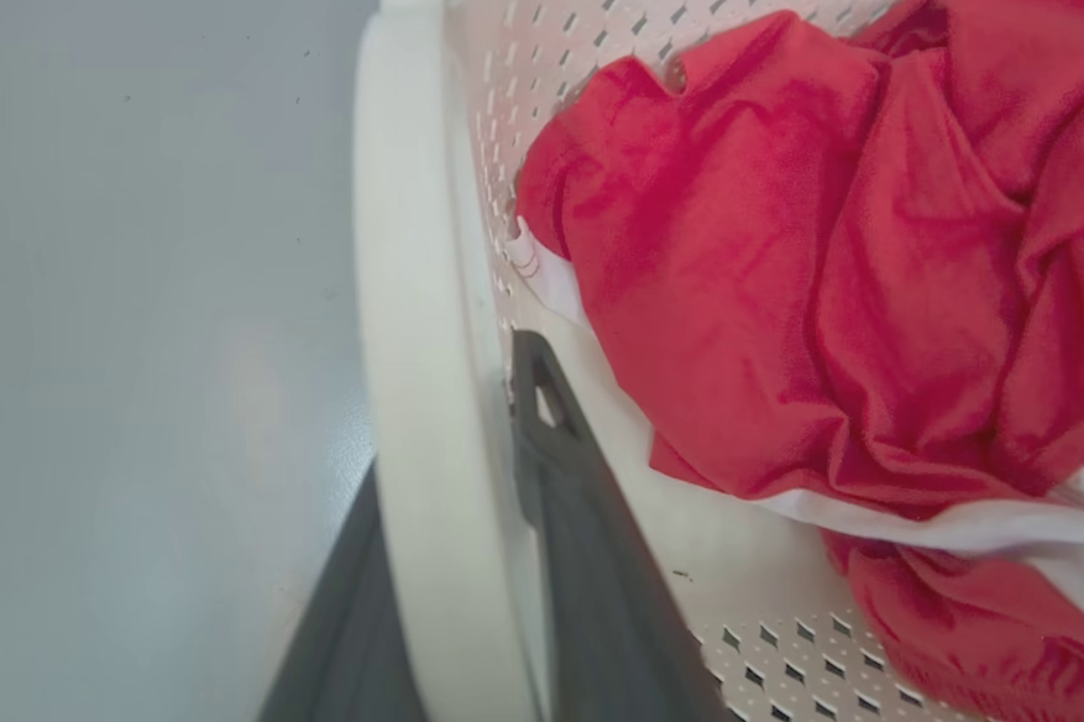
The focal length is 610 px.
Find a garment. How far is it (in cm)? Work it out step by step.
Pixel: (921, 237)
Edge pixels: (901, 1), (901, 671)
Apparent size = 671 - 1 = 670 px
Real size ≈ 19.5 cm
Depth = focal length * real size / apparent size = 610 * 19.5 / 670 = 17.8 cm
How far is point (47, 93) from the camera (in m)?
0.204
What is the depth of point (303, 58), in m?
0.214
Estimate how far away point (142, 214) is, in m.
0.204
